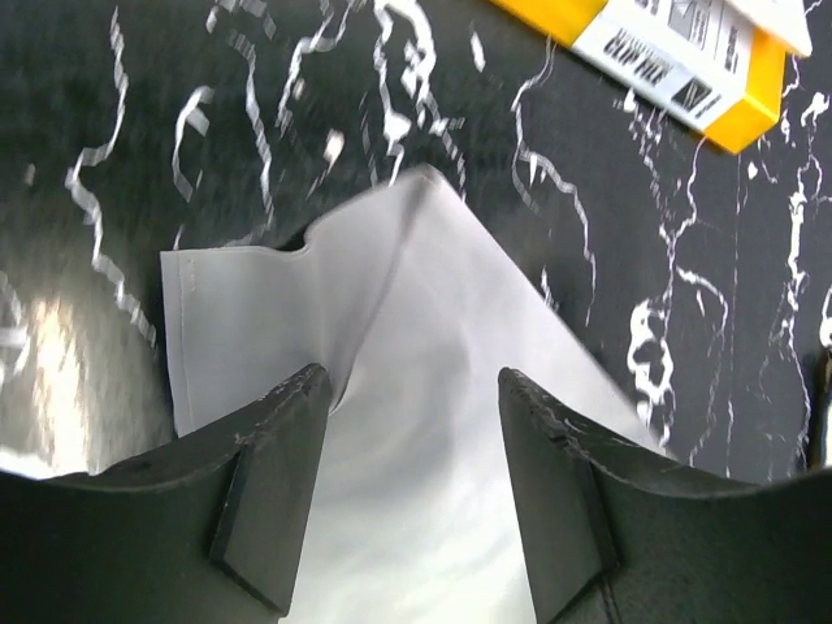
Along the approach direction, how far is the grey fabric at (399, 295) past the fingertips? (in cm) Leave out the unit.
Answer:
2.7
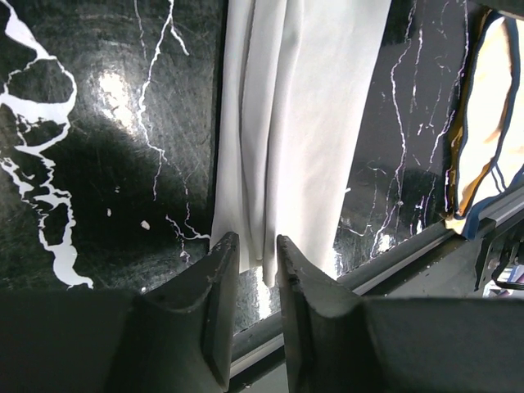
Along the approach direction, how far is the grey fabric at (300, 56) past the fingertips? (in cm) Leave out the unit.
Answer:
5.8
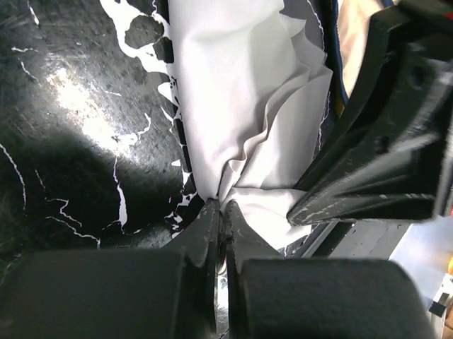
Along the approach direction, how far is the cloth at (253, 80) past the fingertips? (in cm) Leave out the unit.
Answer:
5.3
